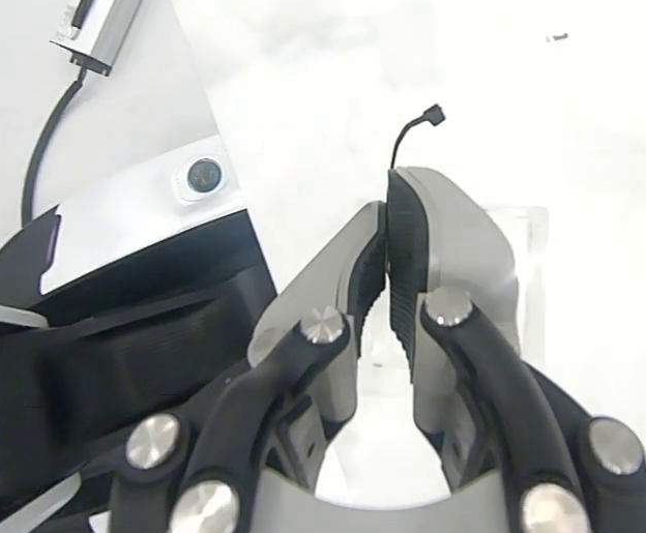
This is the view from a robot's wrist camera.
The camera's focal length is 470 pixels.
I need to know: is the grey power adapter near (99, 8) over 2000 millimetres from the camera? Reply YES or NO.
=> NO
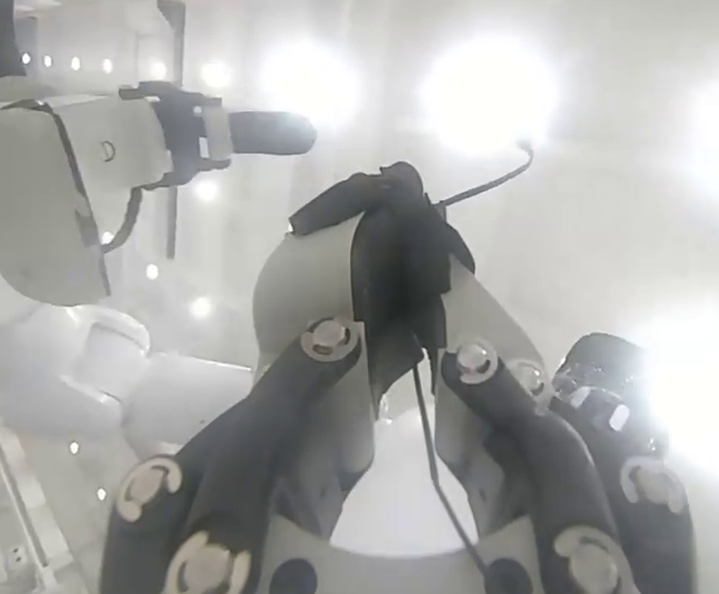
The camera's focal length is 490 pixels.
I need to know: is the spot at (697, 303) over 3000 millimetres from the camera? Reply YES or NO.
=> YES
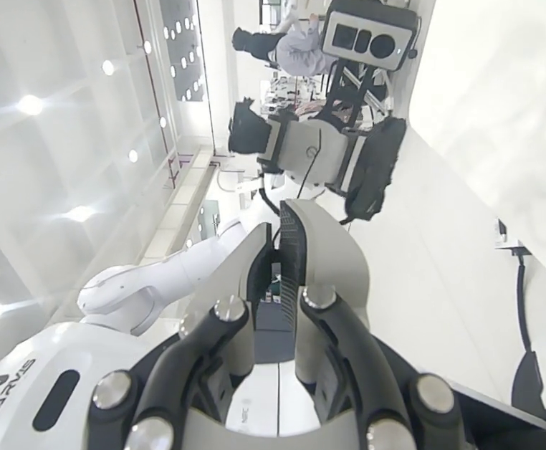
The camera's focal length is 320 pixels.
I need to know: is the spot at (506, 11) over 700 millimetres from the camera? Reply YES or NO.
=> NO
